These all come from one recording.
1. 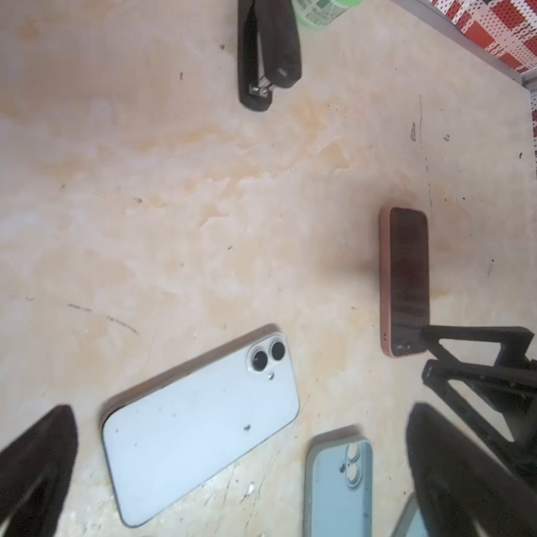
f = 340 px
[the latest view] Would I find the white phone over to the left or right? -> Left
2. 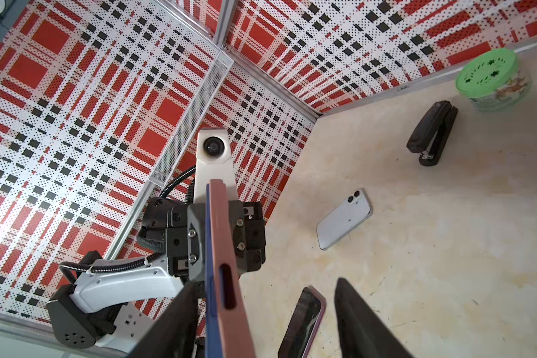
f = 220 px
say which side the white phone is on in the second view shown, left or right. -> Right
